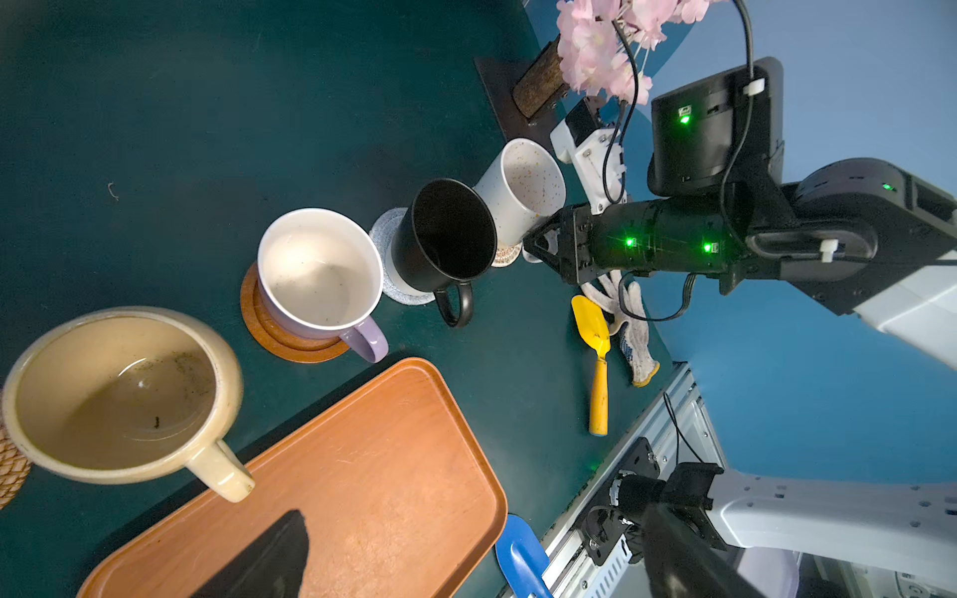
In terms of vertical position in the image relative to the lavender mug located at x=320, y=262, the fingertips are further down.
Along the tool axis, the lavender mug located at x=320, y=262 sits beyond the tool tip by 22.2 centimetres.
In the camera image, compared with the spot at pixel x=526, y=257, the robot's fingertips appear lower.
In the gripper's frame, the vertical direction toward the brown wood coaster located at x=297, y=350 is down.
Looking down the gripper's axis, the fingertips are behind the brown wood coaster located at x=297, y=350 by 19.4 centimetres.
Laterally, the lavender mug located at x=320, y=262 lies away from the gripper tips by 13.7 centimetres left.
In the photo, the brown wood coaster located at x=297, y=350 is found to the left of the gripper.
